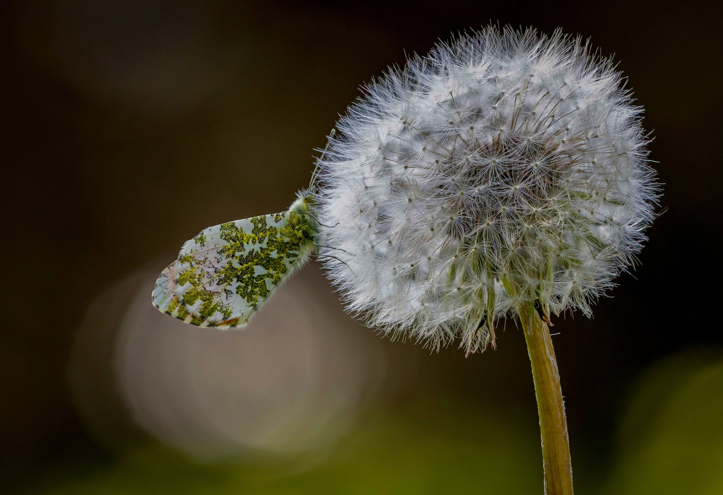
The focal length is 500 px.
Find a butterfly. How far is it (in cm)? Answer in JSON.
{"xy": [238, 263], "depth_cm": 7.1}
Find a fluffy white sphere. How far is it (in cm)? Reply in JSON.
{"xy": [486, 186], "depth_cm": 5.0}
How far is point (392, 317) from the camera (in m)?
0.058
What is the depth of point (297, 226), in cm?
6.9
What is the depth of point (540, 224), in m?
0.049
